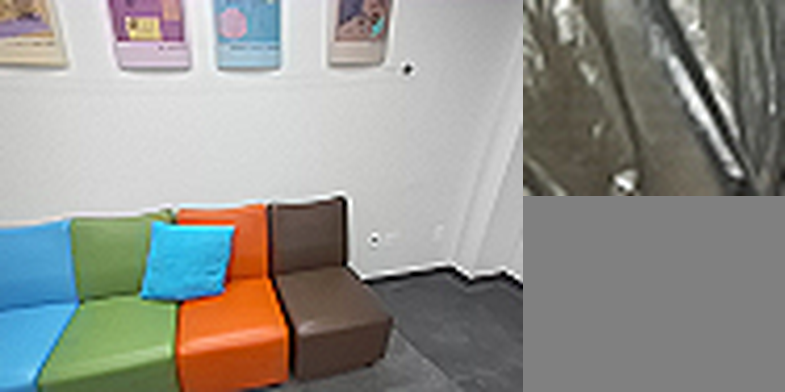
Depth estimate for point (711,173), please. 0.129 m.
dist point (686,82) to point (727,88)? 0.012 m.
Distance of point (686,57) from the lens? 0.124 m.
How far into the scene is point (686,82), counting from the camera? 0.125 m.
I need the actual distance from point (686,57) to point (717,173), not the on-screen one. 0.033 m.
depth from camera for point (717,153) 0.128 m.
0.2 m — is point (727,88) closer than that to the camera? Yes.
